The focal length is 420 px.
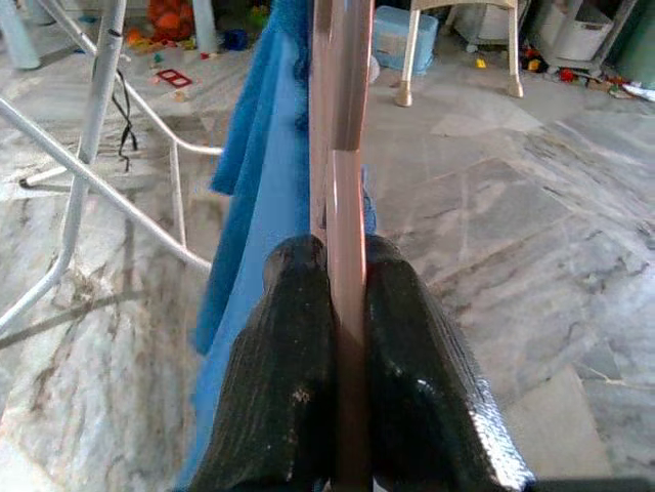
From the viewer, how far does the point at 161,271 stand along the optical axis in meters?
0.98

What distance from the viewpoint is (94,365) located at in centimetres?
81.7

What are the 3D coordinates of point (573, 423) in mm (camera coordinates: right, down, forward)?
(494, 367, 828)

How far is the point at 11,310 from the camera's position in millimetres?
808

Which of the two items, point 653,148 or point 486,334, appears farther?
point 653,148

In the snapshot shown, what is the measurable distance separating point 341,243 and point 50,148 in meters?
0.69

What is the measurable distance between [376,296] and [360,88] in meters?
0.04

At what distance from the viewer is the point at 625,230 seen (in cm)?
122.9

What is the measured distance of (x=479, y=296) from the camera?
3.318 feet

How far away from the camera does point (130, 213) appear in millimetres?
735

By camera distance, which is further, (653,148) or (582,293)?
(653,148)

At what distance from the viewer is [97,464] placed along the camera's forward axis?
0.70 m

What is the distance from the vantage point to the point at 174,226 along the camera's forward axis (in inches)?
42.26

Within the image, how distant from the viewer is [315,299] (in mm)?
67

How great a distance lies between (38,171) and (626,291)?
1629mm

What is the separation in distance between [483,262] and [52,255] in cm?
106.9

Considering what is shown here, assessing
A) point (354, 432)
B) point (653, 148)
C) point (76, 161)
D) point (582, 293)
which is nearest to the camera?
point (354, 432)

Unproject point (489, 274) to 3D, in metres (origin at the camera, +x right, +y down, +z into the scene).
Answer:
(0.416, 0.085, 1.062)

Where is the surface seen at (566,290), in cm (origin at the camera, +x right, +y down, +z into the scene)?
(60.8, 12.6, 105.1)

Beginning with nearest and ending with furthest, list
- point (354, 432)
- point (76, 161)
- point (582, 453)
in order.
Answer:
point (354, 432) → point (76, 161) → point (582, 453)

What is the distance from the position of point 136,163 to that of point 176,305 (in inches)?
21.10

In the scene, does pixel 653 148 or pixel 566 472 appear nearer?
pixel 566 472

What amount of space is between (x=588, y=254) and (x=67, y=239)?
1.27 m
